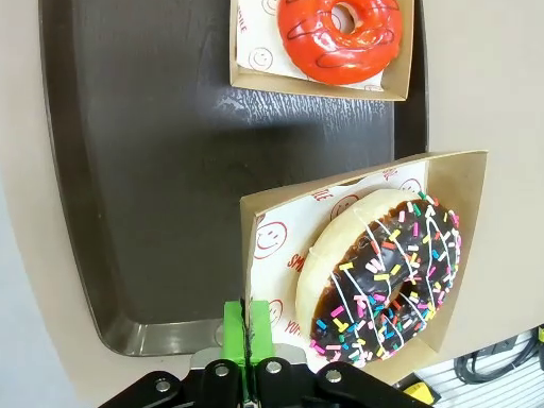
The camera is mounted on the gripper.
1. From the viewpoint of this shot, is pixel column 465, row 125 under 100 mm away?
No
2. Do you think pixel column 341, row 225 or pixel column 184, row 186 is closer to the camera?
pixel column 341, row 225
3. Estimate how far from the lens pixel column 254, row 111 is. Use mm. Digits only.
291
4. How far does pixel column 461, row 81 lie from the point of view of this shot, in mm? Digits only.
314
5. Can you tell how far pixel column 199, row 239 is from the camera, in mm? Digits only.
315
